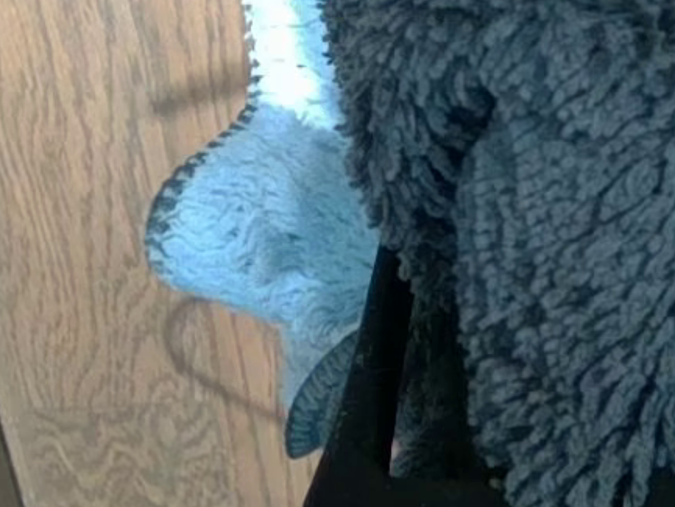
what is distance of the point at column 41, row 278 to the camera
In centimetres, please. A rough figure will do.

About 58 cm.

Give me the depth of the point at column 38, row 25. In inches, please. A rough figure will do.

The camera is 20 in from the point at column 38, row 25.

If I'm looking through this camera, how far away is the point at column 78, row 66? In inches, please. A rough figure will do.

About 20 in from the camera.

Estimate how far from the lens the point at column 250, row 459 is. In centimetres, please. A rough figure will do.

Somewhere near 61 cm.

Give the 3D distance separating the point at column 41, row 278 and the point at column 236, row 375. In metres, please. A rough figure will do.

Straight line: 0.12 m.

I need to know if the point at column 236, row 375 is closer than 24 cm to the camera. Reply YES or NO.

NO

